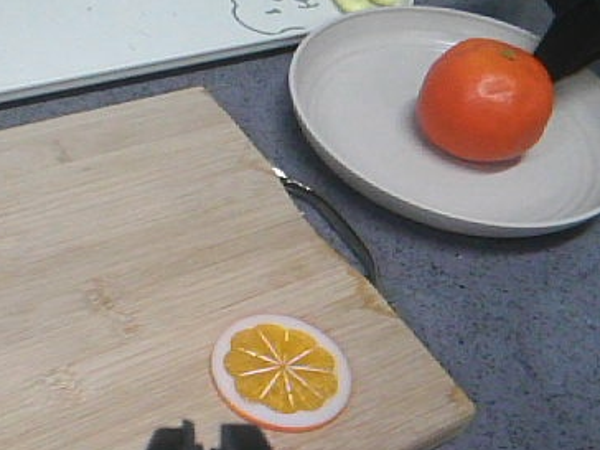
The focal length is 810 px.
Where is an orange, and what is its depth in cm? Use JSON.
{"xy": [485, 101], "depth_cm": 42.9}
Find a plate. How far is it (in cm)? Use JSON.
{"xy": [360, 68], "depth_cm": 50.7}
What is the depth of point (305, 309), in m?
0.358
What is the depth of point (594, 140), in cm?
47.9
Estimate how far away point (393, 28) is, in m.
0.522
